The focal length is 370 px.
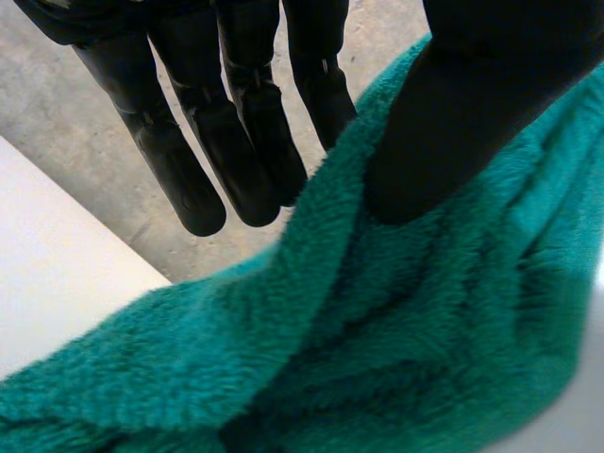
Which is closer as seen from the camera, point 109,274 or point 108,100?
point 109,274

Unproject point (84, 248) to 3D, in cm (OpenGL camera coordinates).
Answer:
(-20.7, -1.8, -34.9)

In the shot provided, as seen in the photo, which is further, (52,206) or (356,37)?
(356,37)

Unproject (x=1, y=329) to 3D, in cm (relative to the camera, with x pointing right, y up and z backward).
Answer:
(-17.0, -5.6, -20.7)

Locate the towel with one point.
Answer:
(377,330)

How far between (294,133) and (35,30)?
0.304 m

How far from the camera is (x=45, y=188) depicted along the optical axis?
1.240ft

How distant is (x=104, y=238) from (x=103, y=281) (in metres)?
0.086

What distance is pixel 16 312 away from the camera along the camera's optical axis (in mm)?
225

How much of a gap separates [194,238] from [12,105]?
242mm

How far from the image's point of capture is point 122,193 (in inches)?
17.03

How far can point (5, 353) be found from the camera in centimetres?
19.7

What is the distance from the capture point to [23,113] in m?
0.405

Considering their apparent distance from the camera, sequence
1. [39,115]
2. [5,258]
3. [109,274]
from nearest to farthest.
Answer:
1. [5,258]
2. [109,274]
3. [39,115]

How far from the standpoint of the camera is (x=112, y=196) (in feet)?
1.414

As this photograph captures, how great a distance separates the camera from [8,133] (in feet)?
1.327

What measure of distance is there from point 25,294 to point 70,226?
0.435ft

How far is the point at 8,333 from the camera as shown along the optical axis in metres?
0.209
